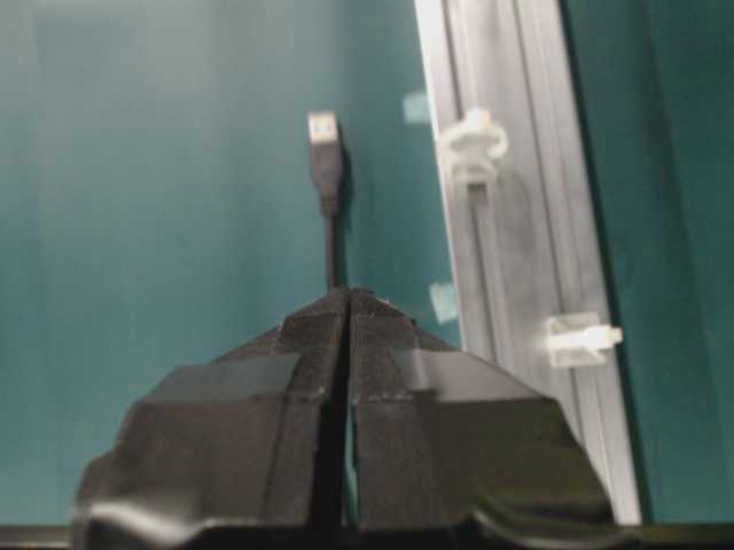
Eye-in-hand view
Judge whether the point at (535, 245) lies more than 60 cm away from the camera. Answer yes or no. no
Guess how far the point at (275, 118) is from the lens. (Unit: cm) approximately 35.3 cm
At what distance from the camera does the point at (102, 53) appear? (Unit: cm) approximately 36.7 cm
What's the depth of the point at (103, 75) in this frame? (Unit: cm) approximately 36.5 cm
